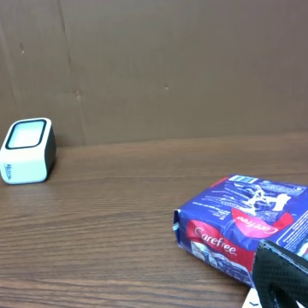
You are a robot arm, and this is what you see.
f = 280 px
Question: How far is the purple Carefree pack @ column 257, row 224 in front of your fingers, counting only the direction they point (centimetres)? Answer in a sentence.
Answer: The approach depth from the fingertips to the purple Carefree pack @ column 257, row 224 is about 13.8 centimetres.

Question: For alignment with the purple Carefree pack @ column 257, row 224, would you move the gripper left or right? Answer in a sentence.
Answer: To line up with the purple Carefree pack @ column 257, row 224, the gripper must shift right.

